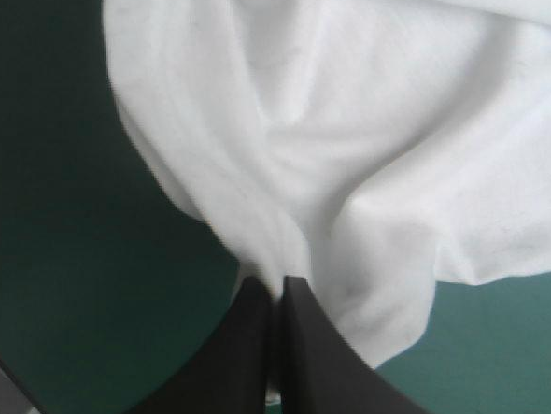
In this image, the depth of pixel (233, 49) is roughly 13 centimeters.
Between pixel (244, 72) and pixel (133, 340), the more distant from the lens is pixel (133, 340).
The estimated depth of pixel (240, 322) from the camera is 9 centimeters.
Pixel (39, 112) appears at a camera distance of 14 centimeters.
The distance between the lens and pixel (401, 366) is 17 centimeters.
